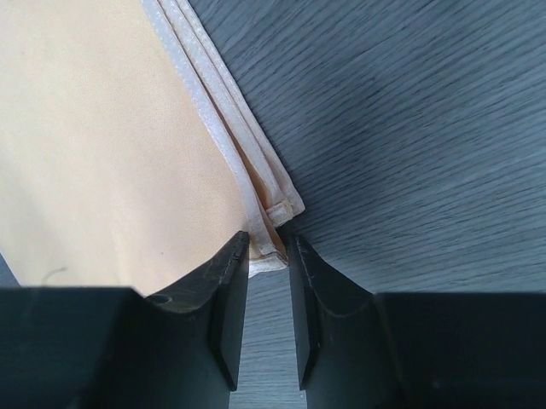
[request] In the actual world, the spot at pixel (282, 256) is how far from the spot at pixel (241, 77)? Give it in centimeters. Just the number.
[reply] 7.7
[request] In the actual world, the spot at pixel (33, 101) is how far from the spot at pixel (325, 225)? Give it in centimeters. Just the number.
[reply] 19.0
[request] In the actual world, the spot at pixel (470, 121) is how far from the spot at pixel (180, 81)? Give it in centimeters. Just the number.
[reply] 11.3
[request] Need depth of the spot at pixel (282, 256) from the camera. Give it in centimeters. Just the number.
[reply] 15.0
